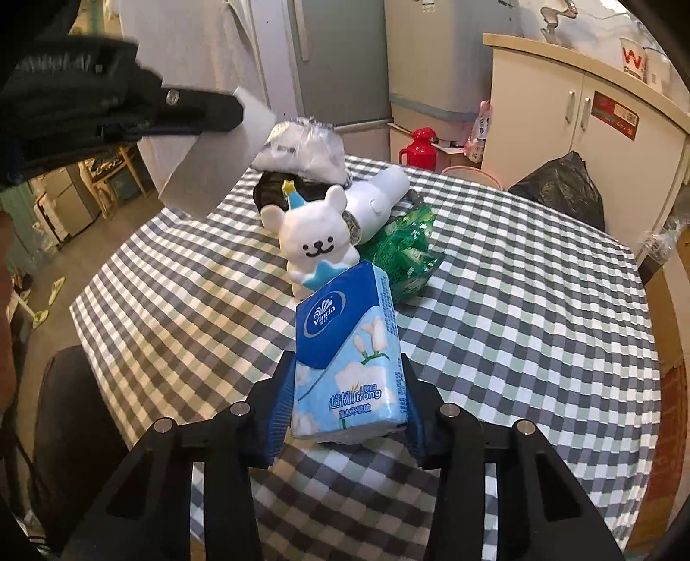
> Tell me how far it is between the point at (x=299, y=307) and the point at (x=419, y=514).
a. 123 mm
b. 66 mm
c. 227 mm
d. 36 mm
a
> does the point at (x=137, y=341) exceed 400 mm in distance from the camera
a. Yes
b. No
b
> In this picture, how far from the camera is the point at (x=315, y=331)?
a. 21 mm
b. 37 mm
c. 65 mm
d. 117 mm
d
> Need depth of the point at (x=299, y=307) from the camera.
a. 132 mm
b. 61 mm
a
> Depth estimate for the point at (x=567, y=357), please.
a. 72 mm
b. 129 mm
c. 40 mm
b
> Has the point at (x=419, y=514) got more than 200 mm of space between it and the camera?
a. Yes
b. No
b
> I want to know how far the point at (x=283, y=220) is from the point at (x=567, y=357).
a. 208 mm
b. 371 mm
a
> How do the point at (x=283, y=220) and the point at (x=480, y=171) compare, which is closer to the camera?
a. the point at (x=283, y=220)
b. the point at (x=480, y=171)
a
